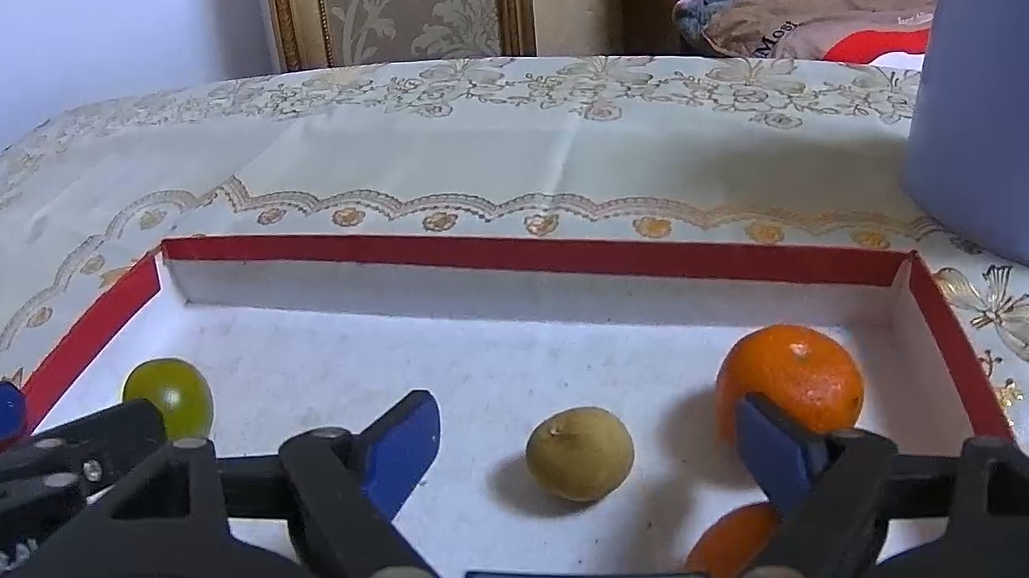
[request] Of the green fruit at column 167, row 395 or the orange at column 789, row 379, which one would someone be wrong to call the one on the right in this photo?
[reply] The green fruit.
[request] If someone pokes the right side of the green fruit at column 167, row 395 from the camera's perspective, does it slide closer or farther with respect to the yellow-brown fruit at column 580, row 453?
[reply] Farther.
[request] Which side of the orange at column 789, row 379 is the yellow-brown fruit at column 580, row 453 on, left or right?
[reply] Left.
